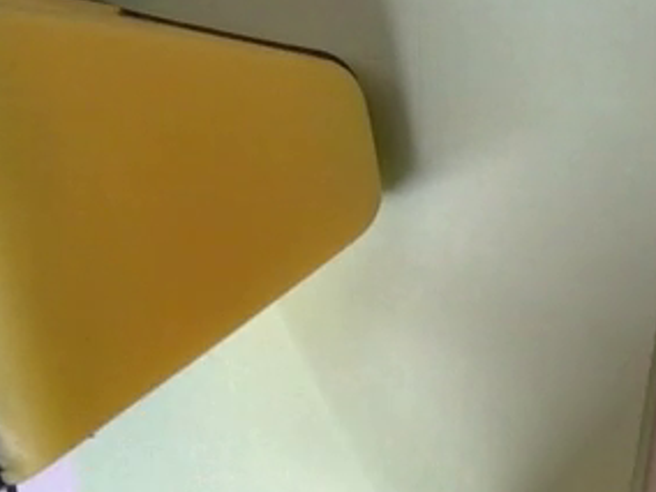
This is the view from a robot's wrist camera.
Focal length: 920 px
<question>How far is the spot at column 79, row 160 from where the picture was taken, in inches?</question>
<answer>2.6in</answer>
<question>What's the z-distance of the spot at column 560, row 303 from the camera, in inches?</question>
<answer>3.2in</answer>
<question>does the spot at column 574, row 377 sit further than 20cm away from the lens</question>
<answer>no</answer>
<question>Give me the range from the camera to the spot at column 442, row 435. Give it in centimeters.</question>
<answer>9.4cm</answer>
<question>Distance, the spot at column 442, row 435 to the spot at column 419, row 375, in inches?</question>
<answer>0.3in</answer>
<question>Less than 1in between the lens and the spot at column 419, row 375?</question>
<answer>no</answer>
